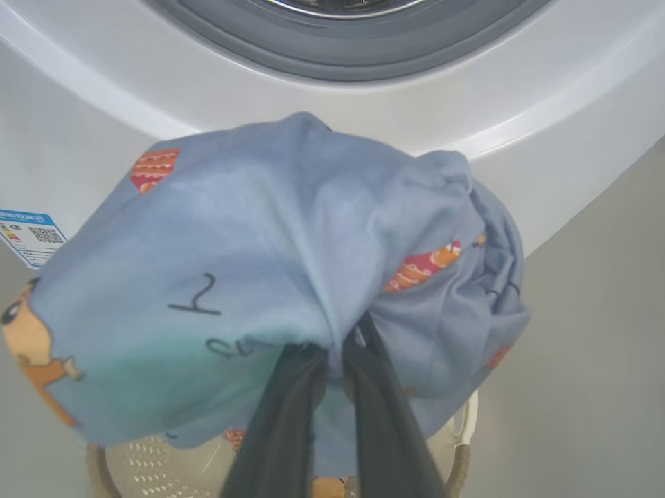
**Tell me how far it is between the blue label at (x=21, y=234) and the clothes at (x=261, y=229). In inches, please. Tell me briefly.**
The estimated distance from the clothes at (x=261, y=229) to the blue label at (x=21, y=234) is 15.6 inches.

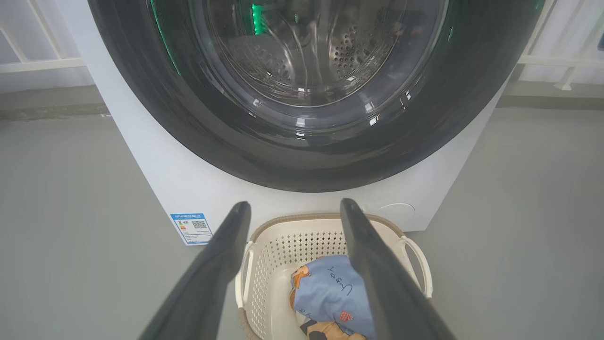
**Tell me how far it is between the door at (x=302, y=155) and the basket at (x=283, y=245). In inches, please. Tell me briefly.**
The estimated distance from the basket at (x=283, y=245) to the door at (x=302, y=155) is 9.0 inches.

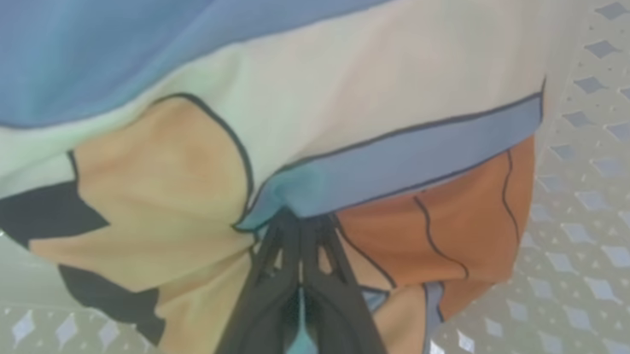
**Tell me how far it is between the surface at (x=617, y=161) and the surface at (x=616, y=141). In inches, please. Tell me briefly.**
The estimated distance from the surface at (x=616, y=141) to the surface at (x=617, y=161) is 0.4 inches.

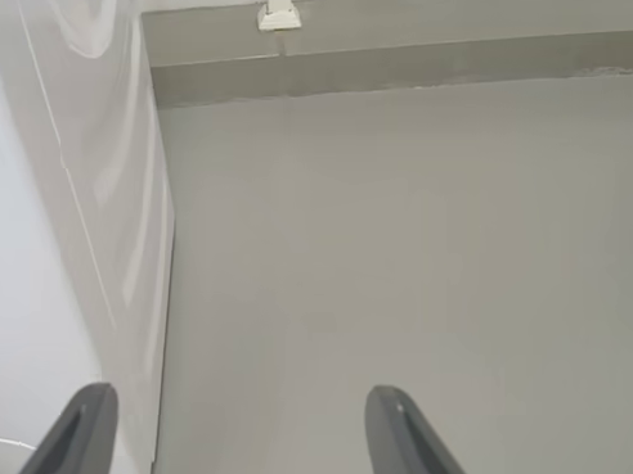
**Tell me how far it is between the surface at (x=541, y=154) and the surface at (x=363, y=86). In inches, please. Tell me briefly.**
The estimated distance from the surface at (x=363, y=86) to the surface at (x=541, y=154) is 12.7 inches.

